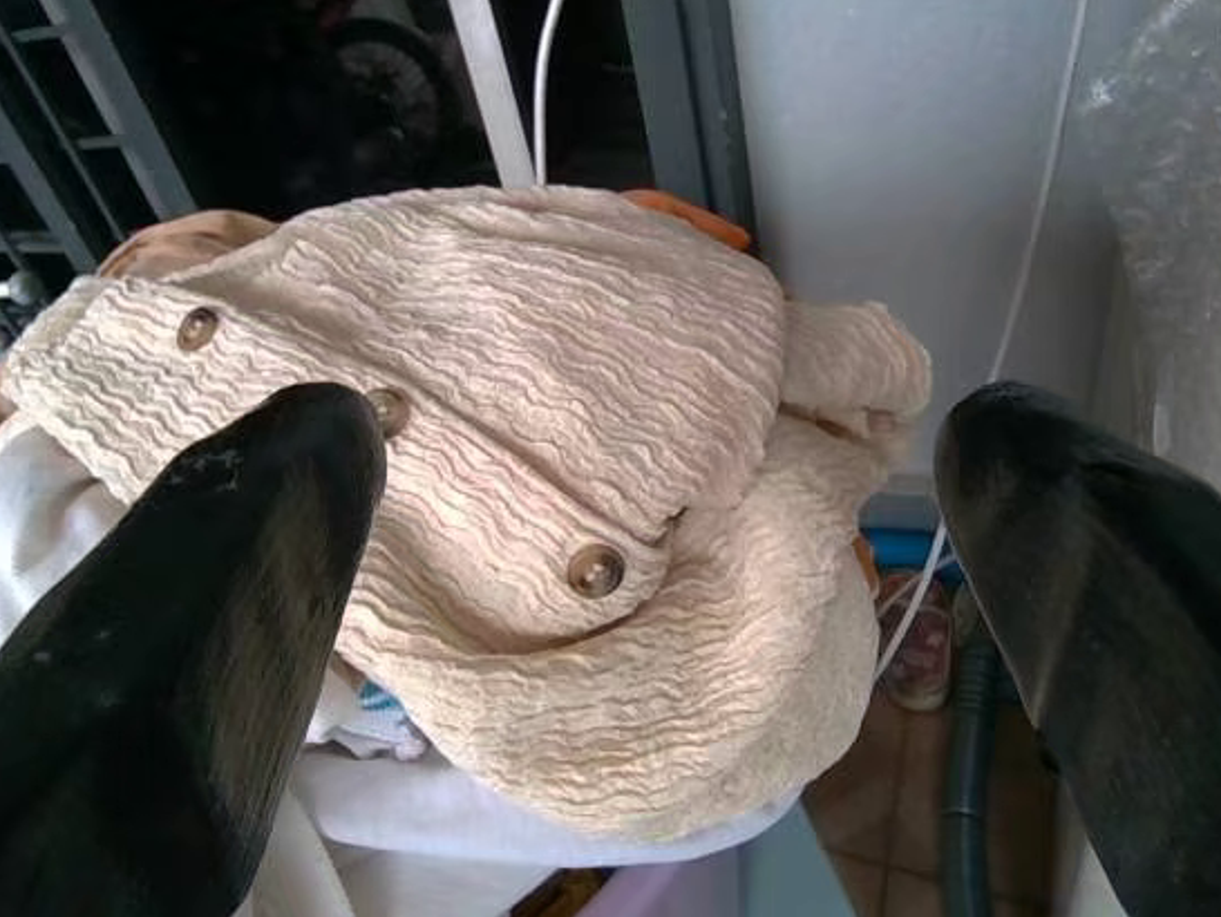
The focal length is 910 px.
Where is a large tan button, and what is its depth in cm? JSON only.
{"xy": [598, 569], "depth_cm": 19.6}
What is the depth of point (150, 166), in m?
1.11
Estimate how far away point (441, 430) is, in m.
0.20
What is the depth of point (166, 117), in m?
1.09
